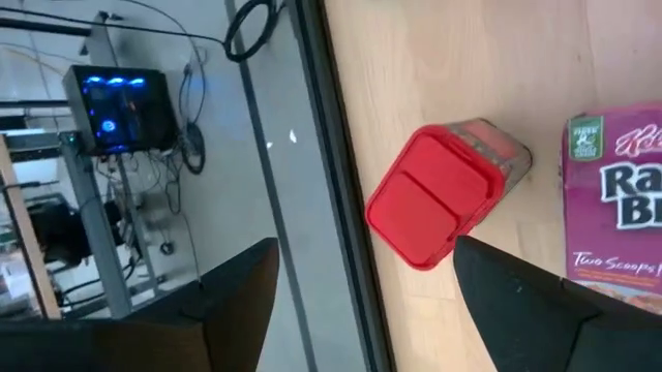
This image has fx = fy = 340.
(1) What's the distance to pixel (460, 324) from the camera position, in m? Number only.
Solution: 0.252
(2) Going by depth from the camera, is pixel (588, 303) the nearer one relative to the red-lidded container at (444, 194)?
Solution: Yes
(3) Can you estimate how far the red-lidded container at (444, 194) is from pixel (588, 303), in m? Number only.
Solution: 0.092
